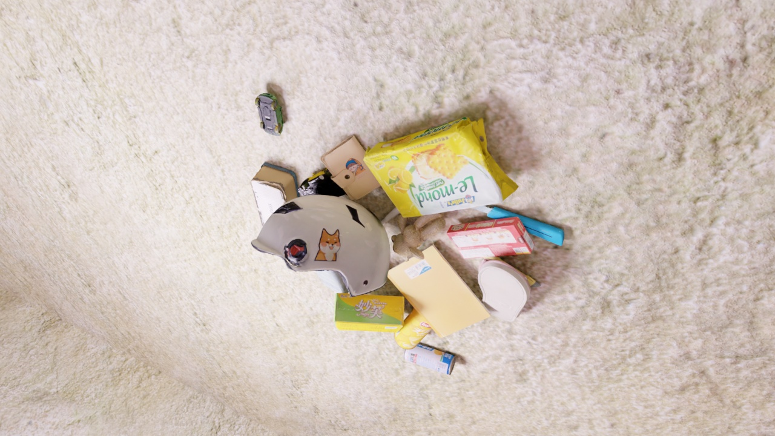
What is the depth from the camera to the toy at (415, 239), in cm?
113.3
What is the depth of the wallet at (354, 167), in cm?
107.0
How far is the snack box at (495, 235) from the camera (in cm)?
105.0
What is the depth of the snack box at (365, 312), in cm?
132.2
